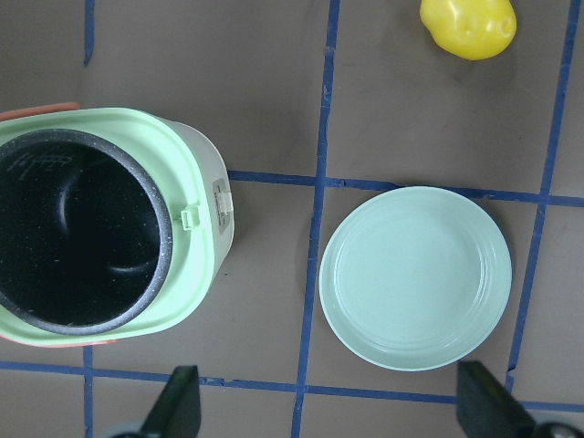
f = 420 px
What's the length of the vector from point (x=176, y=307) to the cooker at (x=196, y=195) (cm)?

Taking depth into account, point (x=176, y=307) and the cooker at (x=196, y=195) are 8.4 centimetres apart.

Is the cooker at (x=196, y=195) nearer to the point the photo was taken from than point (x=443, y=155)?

yes

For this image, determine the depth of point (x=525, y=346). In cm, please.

Point (x=525, y=346) sits 47.8 centimetres from the camera.

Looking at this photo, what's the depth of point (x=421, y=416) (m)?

Relative to the camera, point (x=421, y=416) sits at a depth of 0.494 metres.

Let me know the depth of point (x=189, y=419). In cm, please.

The camera sees point (x=189, y=419) at a depth of 13.3 centimetres.

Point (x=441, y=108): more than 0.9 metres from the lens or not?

no

